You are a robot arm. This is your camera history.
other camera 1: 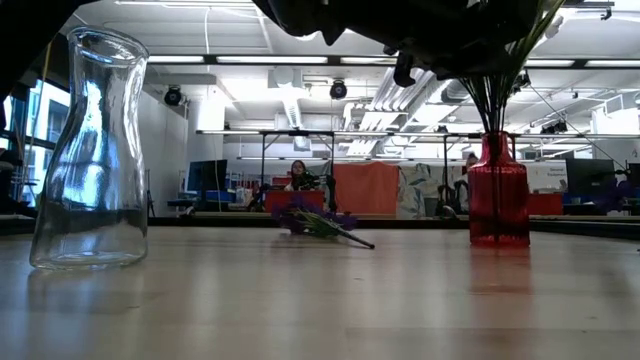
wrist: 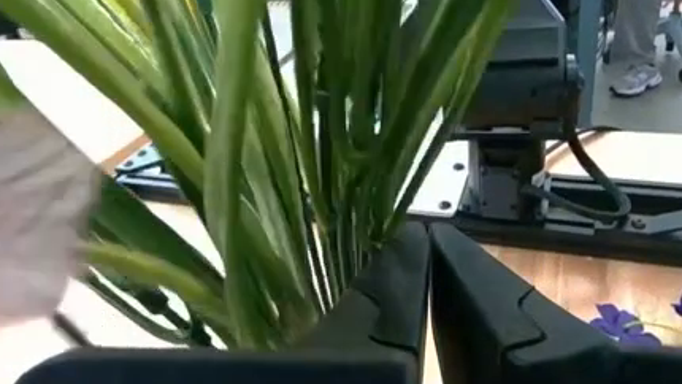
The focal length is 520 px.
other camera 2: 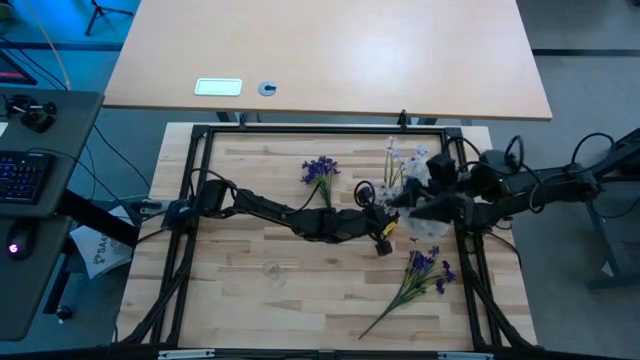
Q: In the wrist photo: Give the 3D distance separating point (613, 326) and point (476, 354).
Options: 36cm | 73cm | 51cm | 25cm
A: 25cm
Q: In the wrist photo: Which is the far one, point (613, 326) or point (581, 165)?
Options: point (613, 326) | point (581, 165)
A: point (581, 165)
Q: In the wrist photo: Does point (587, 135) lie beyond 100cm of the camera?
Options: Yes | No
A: No
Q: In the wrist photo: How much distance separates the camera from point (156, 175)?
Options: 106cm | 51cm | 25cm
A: 51cm
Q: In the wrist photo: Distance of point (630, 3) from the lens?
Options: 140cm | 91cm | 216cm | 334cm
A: 216cm
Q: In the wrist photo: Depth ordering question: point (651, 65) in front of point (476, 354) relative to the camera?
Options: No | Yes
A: No
